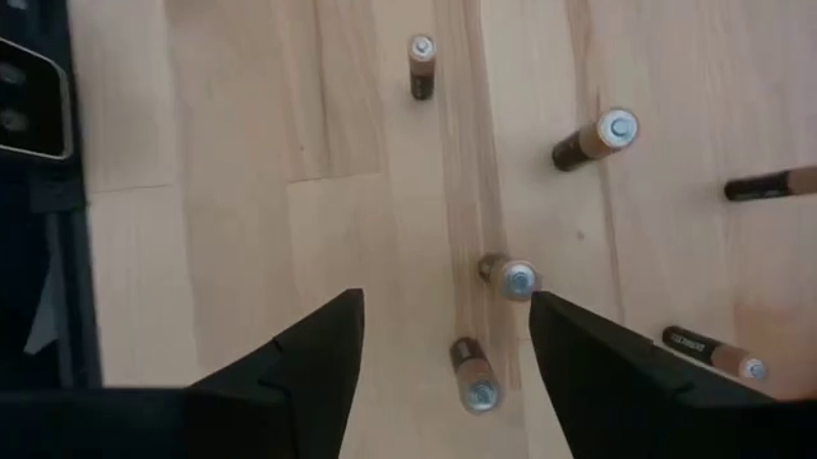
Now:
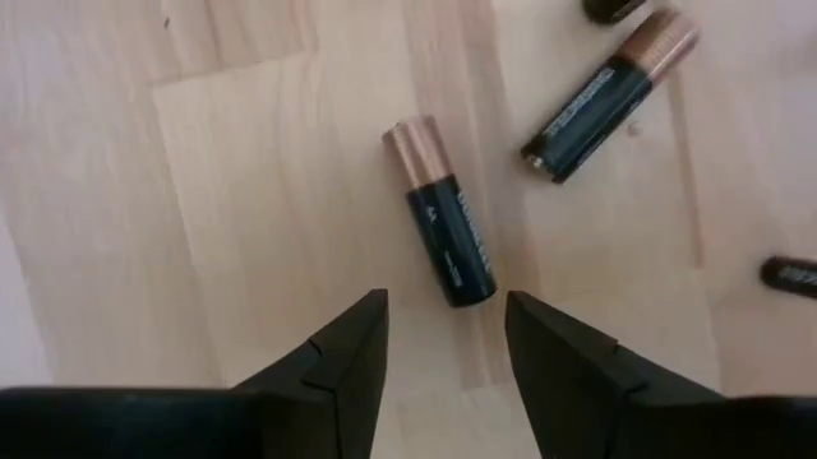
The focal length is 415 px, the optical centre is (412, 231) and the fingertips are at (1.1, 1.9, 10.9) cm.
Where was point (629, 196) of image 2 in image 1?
[577, 279]
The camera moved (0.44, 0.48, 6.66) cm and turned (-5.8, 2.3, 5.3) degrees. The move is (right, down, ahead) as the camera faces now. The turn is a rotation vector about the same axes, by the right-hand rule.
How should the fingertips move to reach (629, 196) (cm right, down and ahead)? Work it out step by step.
Match in image 1: (577, 279)
Lens distortion: small
Without the rotation = (577, 279) rotated by (5.8, -2.3, -5.3) degrees = (559, 222)
Parallax in x = 559 − 629 = -70 px
Pixels from centre = 559 − 412 = 147 px
Depth = (focal length × move right − pixels from centre × move ahead) / parallax = (415 × 0.44 − 147 × 6.66) / (-70) = (182.6 − 979.02) / (-70) = -796.42 / (-70) = 11.4 cm
Right of the camera = (x − centre x) × depth / focal length = (629 − 412) × 11.4 / 415 = 6.0 cm
Down from the camera = (y − centre y) × depth / focal length = (196 − 231) × 11.4 / 415 = -1.0 cm
Offset = (right, down, depth) − fingertips = (6.0, -1.0, 11.4) − (1.1, 1.9, 10.9) = (4.9, -2.9, 0.5) cm
Is that point where the fingertips would close? no
